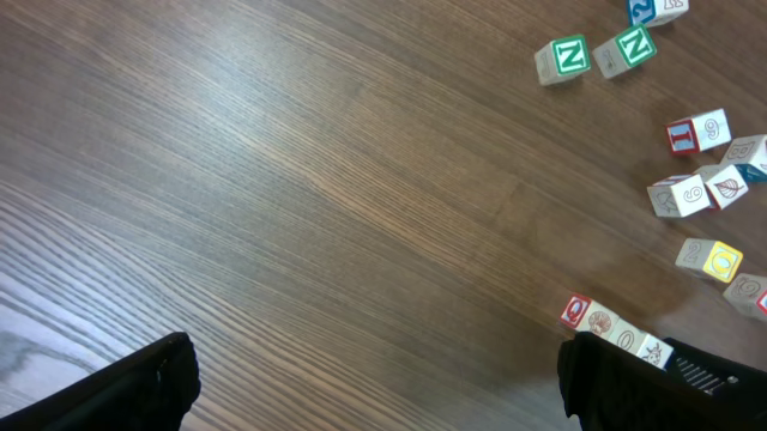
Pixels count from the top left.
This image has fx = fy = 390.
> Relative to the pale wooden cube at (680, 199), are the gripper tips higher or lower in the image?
In the image, the gripper tips appear lower than the pale wooden cube at (680, 199).
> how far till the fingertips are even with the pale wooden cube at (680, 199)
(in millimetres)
About 236 mm along the axis.
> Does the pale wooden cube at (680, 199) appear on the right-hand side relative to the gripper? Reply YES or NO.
YES
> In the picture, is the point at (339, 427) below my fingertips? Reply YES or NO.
YES.
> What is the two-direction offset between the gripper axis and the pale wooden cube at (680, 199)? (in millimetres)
You'd move 257 mm right and 62 mm down.
